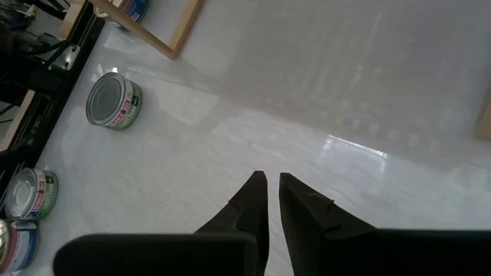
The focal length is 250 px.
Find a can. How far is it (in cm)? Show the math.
Location: (113, 106)
Edges: (102, 126), (126, 79)
Size in the image = √((126 − 102)² + (126 − 79)²) = 53 px
True size ≈ 7.7 cm
Distance = focal length × true size ÷ size in the image = 250 × 7.7 ÷ 53 = 36.3 cm
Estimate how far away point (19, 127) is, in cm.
50.7
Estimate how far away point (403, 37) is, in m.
0.241
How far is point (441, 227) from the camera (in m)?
0.194
